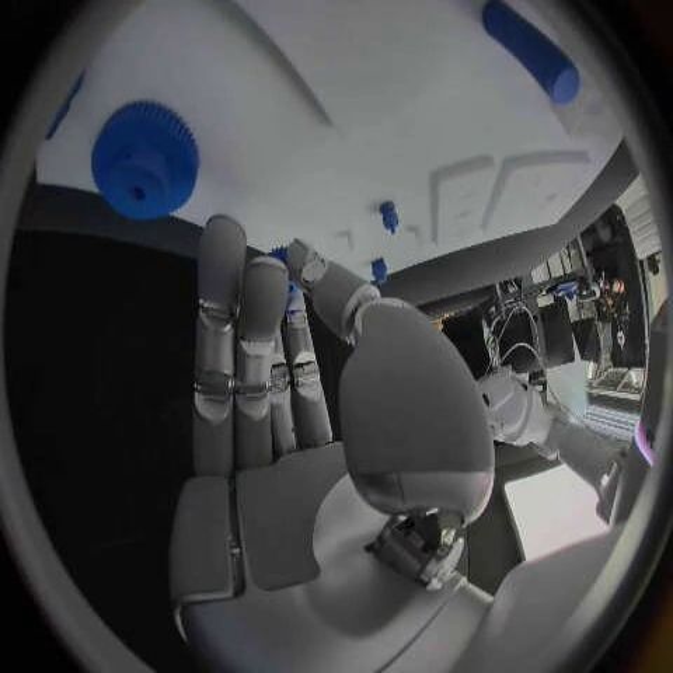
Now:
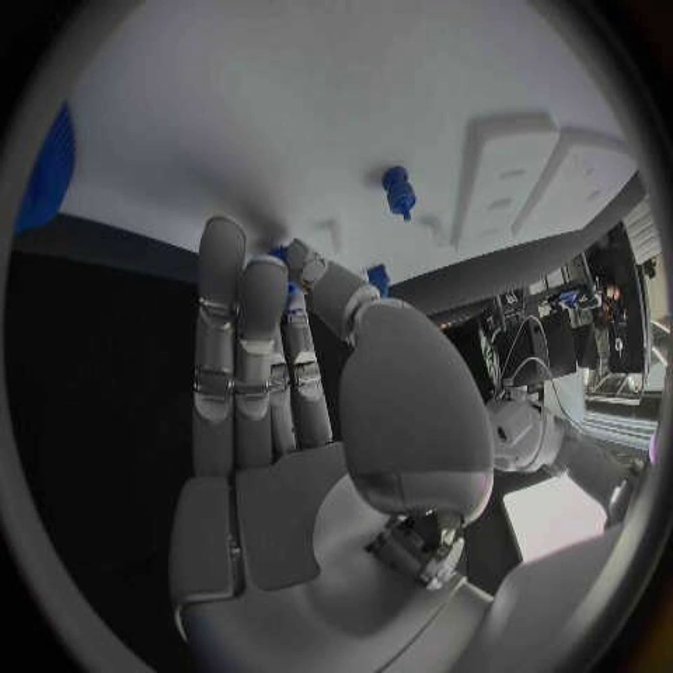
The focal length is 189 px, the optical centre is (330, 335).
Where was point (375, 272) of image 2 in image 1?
[376, 264]
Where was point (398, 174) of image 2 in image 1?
[389, 206]
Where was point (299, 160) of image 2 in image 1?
[331, 201]
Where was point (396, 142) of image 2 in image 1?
[386, 189]
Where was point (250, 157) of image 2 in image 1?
[305, 199]
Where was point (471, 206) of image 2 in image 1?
[440, 218]
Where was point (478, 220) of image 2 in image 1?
[449, 226]
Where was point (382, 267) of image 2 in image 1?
[381, 260]
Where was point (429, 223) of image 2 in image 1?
[413, 230]
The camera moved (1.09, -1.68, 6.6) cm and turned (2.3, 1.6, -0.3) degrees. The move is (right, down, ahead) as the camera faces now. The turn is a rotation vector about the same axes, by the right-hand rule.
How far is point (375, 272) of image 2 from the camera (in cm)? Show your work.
In image 1: (376, 264)
Lens distortion: too large to triangulate
Depth ≈ 17.5 cm
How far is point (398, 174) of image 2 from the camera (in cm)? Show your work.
In image 1: (389, 206)
Lens distortion: too large to triangulate
Depth ≈ 7.5 cm
